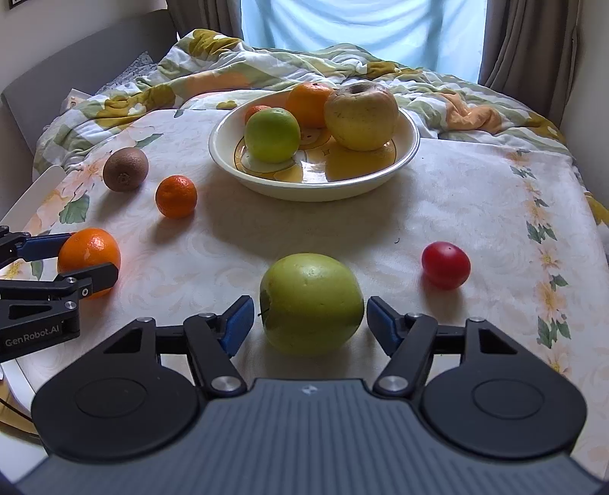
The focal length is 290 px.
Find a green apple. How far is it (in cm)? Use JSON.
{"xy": [310, 302], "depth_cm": 11.0}
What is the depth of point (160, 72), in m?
0.913
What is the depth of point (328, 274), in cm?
11.7
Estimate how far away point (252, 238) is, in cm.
20.8
